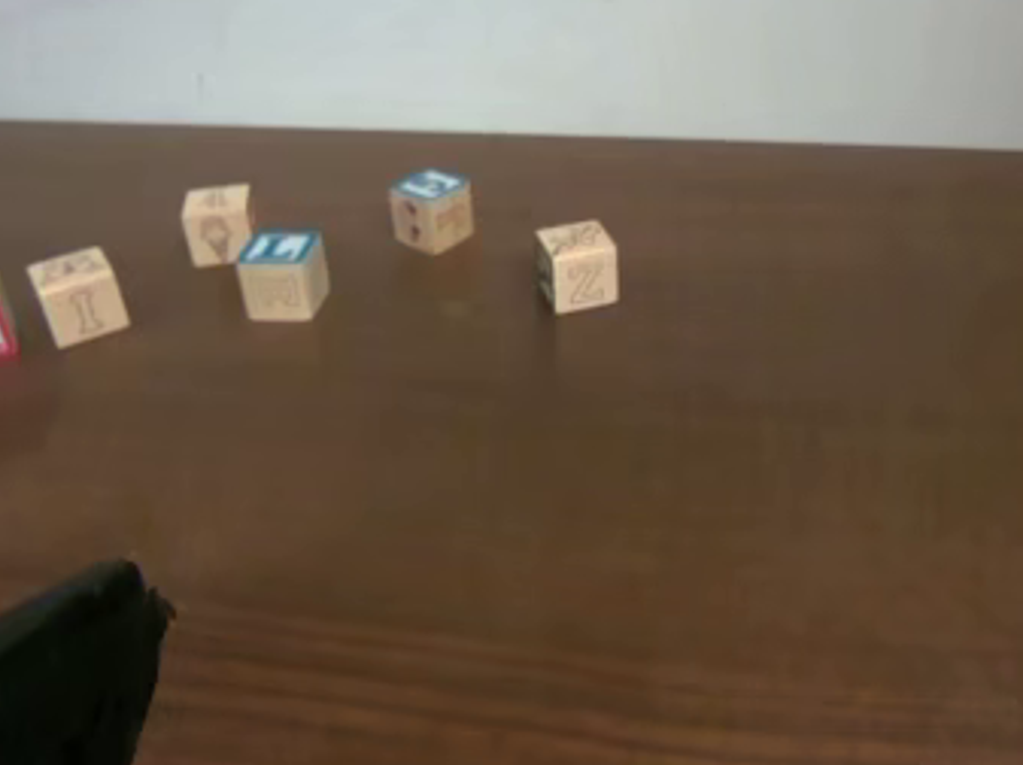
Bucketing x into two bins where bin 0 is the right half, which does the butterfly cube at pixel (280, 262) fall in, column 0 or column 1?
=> Column 1
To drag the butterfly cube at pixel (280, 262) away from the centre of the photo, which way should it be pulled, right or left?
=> Left
